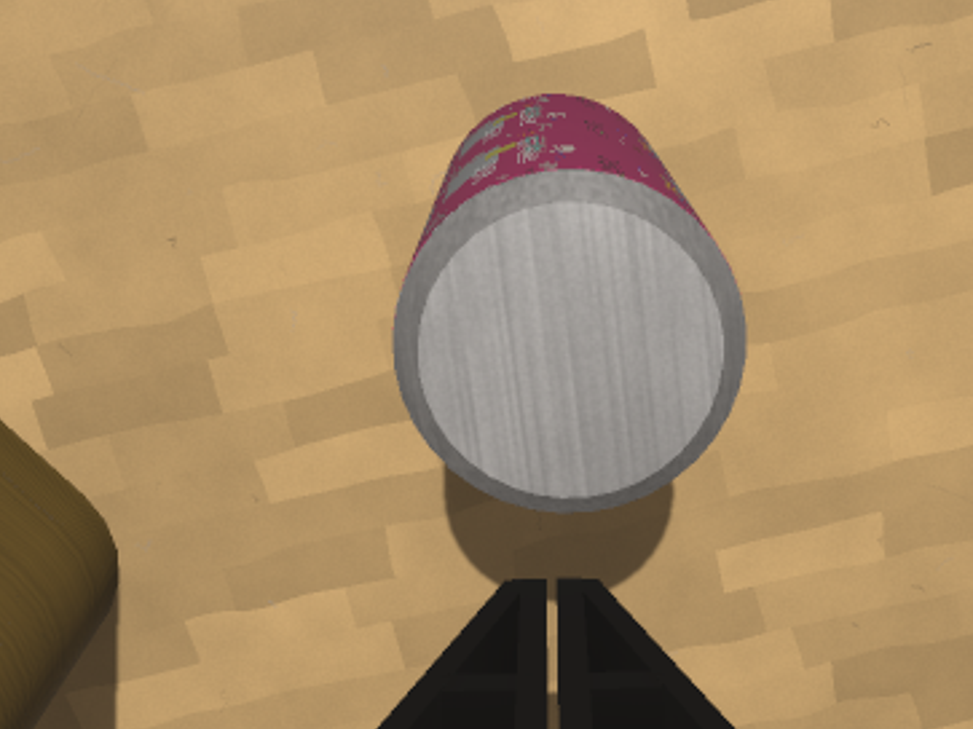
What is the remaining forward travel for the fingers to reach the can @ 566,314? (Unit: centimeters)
8.1 centimeters
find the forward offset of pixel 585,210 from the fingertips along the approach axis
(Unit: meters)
0.082 meters
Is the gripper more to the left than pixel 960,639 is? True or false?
True
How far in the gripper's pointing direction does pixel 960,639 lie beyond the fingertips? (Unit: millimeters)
208 millimeters
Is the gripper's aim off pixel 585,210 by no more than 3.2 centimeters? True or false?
True
